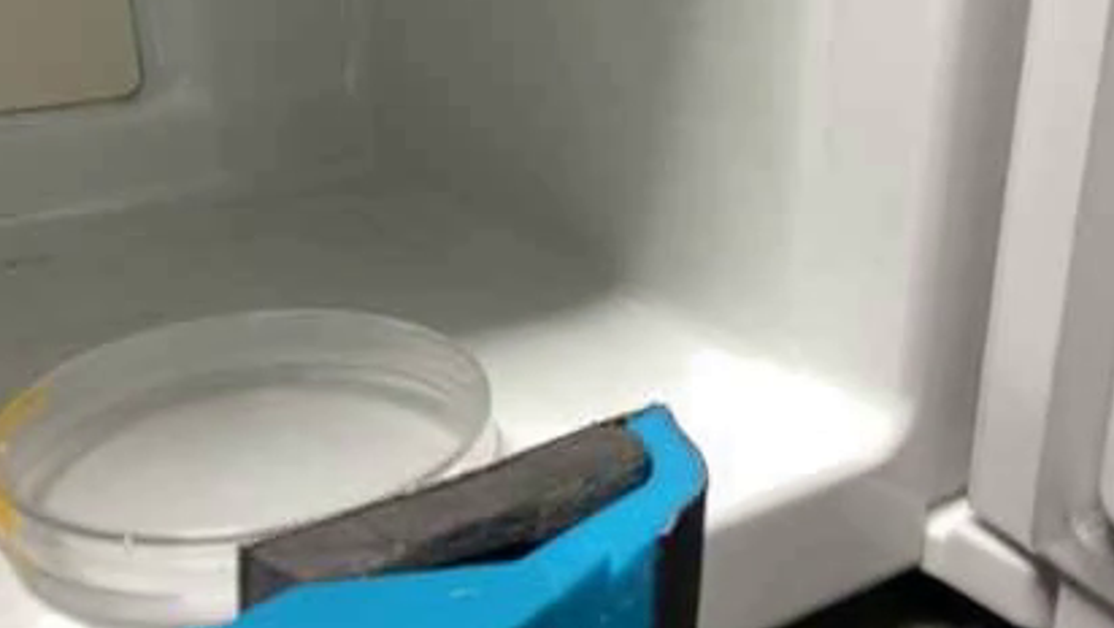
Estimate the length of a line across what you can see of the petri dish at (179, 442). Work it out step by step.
Actual size ≈ 9.8 cm
Edges: (17, 569), (417, 326)
Size in pixels = √((417 - 17)² + (569 - 326)²) = 468 px
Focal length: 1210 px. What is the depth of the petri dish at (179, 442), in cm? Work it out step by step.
Distance = focal length · actual size / size in pixels = 1210 · 9.8 / 468 = 25.3 cm
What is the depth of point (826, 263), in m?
0.26
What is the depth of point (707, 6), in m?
0.28
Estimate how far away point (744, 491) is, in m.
0.24
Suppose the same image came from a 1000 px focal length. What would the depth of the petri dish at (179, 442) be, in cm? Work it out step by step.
Distance = focal length · actual size / size in pixels = 1000 · 9.8 / 468 = 20.9 cm
